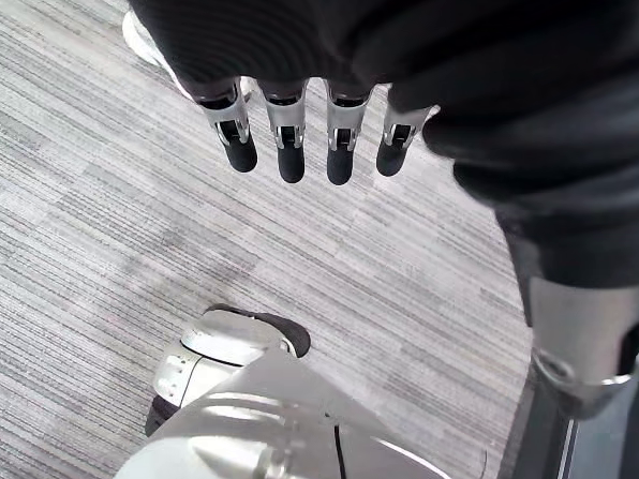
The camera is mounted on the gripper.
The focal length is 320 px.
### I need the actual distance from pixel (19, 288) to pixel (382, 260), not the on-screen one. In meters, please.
Approx. 0.603 m.

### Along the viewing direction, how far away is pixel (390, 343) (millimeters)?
Approx. 600 mm.

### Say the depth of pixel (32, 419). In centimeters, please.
Approx. 46.4 cm.

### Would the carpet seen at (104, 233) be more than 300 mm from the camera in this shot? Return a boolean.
True

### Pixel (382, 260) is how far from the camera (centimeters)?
Approx. 64.6 cm.

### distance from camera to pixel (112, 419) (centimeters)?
Approx. 48.5 cm.

